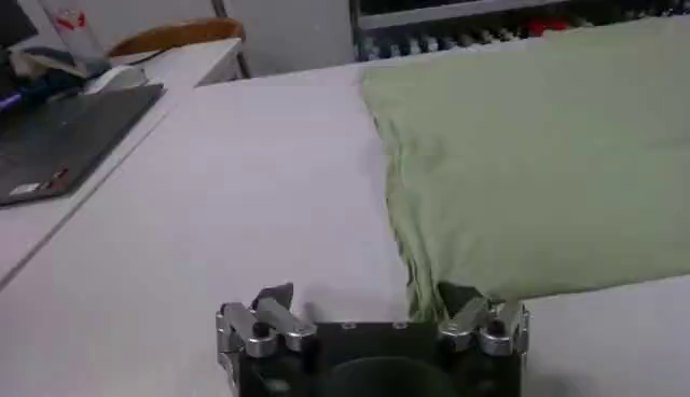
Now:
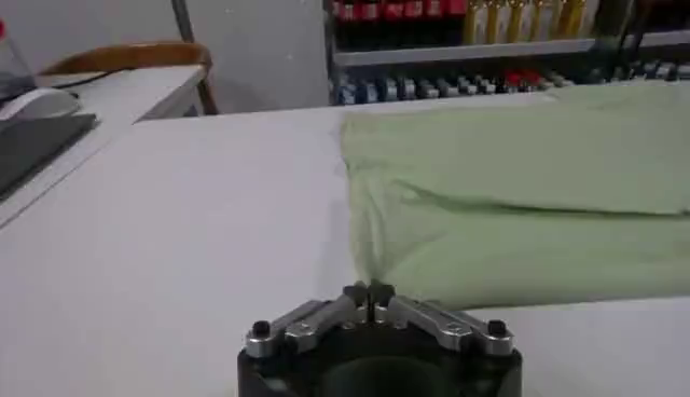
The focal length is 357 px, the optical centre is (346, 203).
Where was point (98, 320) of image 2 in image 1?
[201, 206]
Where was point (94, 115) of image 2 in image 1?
[161, 85]
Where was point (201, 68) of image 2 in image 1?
[239, 40]
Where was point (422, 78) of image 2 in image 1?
[446, 35]
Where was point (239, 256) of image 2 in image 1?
[287, 168]
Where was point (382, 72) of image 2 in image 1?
[405, 33]
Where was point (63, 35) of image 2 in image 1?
[112, 20]
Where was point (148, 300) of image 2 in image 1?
[230, 194]
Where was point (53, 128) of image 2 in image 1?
[134, 96]
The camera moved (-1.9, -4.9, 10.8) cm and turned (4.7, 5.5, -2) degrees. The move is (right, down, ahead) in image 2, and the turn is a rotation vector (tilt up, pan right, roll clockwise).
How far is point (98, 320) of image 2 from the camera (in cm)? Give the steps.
Match in image 1: (201, 206)
Lens distortion: small
With the camera's turn undone = (201, 206) rotated by (-4.7, -5.5, 2) degrees = (158, 230)
Disparity in y = 230 - 320 = -90 px
Pixels from centre = 230 - 203 = 27 px
Depth = (focal length * move down - pixels from centre * move ahead) / disparity = (357 * (-4.9) - 27 * 10.8) / (-90) = (-1749.3 - 291.6) / (-90) = -2040.9 / (-90) = 22.7 cm
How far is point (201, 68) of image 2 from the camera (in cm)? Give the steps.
Match in image 1: (239, 40)
Lens distortion: small
With the camera's turn undone = (239, 40) rotated by (-4.7, -5.5, 2) degrees = (210, 65)
Disparity in x = 210 - 201 = 9 px, too small to triangulate
Depth: about 82.8 cm
